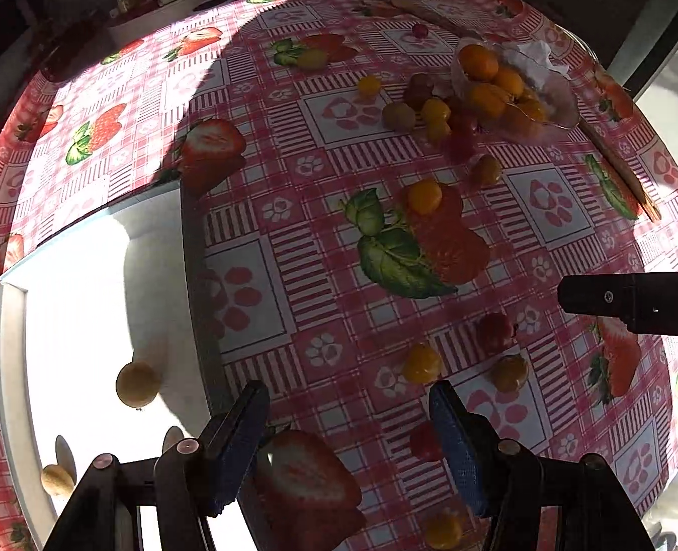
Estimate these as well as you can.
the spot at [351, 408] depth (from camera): 155 mm.
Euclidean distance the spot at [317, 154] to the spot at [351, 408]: 169 mm.
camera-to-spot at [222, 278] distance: 178 mm.
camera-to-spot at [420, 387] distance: 158 mm.
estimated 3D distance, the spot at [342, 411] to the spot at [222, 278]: 104 mm.
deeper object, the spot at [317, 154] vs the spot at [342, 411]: The spot at [317, 154].
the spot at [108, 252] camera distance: 181 mm.
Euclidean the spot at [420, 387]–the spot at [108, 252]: 229 mm.
